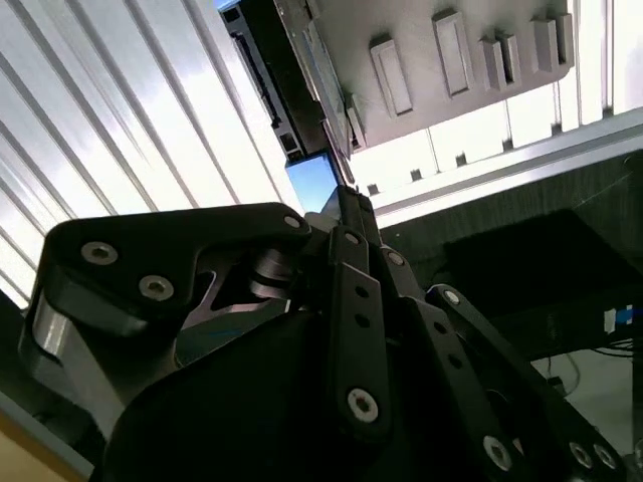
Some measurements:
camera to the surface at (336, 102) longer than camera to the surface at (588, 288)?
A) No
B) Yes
A)

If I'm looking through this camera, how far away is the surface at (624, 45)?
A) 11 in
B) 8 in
A)

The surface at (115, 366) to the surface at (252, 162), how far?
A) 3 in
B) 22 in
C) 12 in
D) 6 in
C)

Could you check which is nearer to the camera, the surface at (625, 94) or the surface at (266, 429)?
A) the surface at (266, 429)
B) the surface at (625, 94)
A)

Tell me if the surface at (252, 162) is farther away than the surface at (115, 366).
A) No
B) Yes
B)

